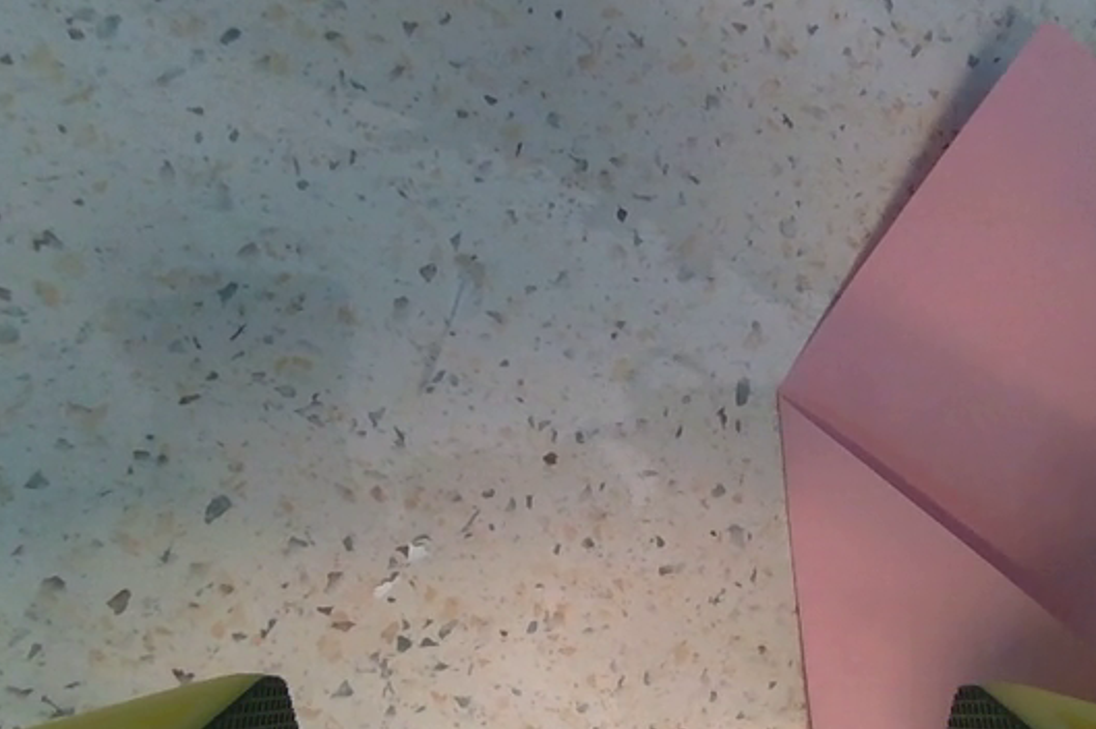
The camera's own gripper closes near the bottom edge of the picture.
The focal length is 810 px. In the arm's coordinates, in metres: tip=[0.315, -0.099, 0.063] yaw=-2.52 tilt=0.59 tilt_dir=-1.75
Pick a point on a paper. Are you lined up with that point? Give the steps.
Paper: pixel (1026, 411)
Going straight down, the gripper lands at: (489, 597)
Gap right in the picture ≈ 0.113 m
Gap up in the picture ≈ 0.030 m
Picture right, in the arm's axes = (cos(yaw), sin(yaw)) = (cos(-2.52), sin(-2.52)) = (-0.813, -0.582)
Picture up, in the arm's axes = (-sin(yaw), cos(yaw)) = (0.582, -0.813)
Move = gap right × picture right + gap up × picture up = 0.113 × (-0.813, -0.582) + 0.030 × (0.582, -0.813) = (-0.074, -0.090) m
New position = tip + move = (0.315, -0.099) + (-0.074, -0.090) = (0.241, -0.189) m
Distance to move = √((-0.074)² + (-0.090)²) = 0.117 m
Lined up (within 0.02 m)? 0.117 ≥ 0.02, so no
